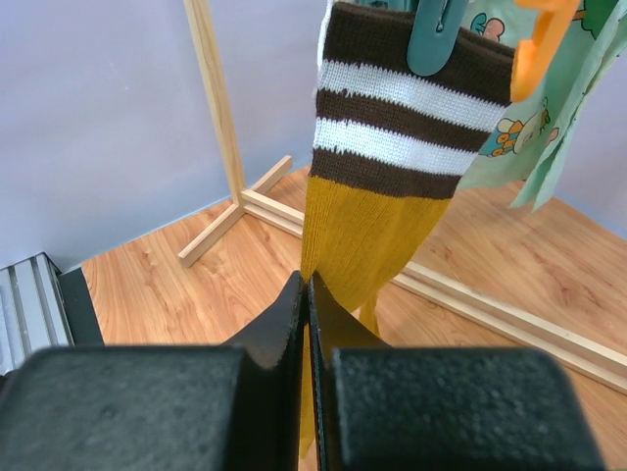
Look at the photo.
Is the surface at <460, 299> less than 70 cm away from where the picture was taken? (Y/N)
Y
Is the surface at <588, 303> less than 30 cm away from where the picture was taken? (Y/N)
N
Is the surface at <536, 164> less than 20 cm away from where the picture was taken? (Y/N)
N
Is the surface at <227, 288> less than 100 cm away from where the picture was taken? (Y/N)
Y
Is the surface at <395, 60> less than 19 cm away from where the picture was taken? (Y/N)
Y
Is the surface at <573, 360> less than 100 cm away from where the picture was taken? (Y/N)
Y
